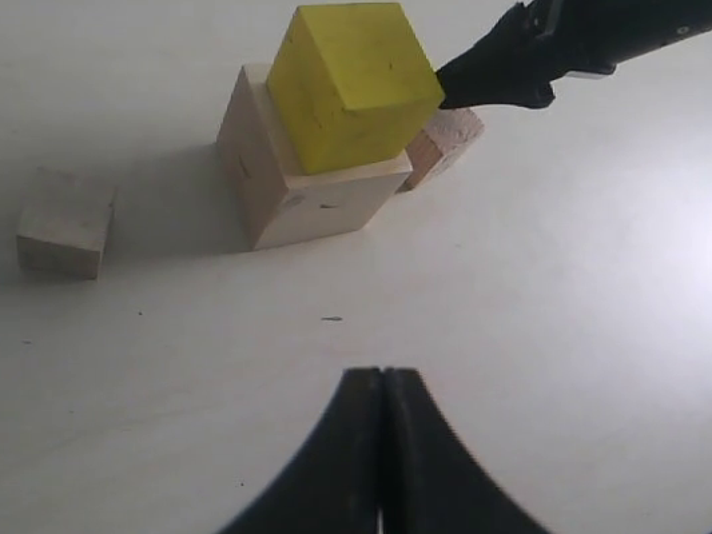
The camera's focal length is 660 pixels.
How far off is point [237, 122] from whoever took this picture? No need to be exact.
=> Around 38 cm.
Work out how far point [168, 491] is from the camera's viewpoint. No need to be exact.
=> About 34 cm.
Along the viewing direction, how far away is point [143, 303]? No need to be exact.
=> Around 37 cm.
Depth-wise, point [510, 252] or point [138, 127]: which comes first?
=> Looks like point [138, 127].
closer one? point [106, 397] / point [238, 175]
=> The closer one is point [106, 397].
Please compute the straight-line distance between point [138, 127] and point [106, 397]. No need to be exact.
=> Estimated: 17 cm.
